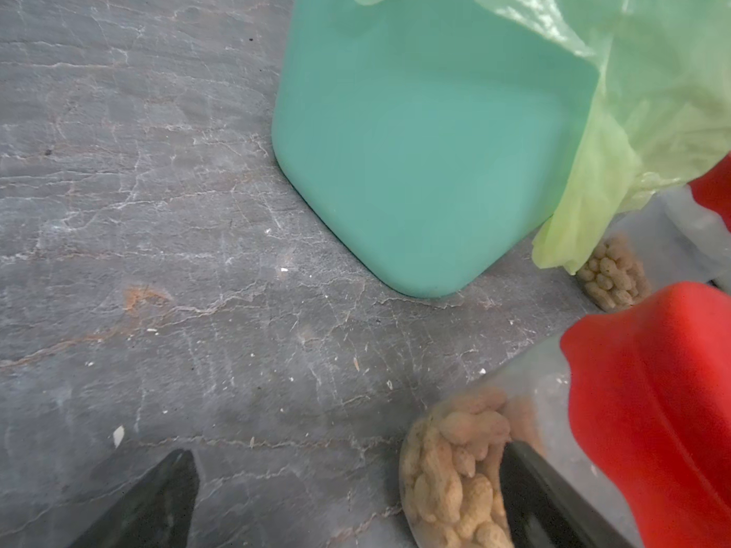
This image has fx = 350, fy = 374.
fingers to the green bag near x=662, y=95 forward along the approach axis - 6 cm
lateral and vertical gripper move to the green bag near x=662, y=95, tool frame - right by 10 cm / up by 9 cm
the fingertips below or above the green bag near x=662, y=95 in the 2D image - below
